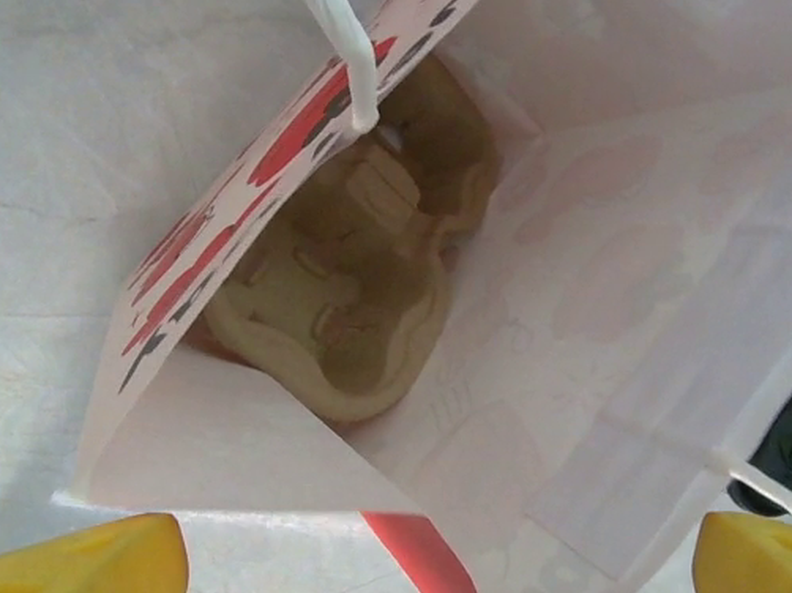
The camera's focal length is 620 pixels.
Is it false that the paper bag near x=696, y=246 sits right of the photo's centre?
no
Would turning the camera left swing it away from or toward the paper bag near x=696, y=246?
away from
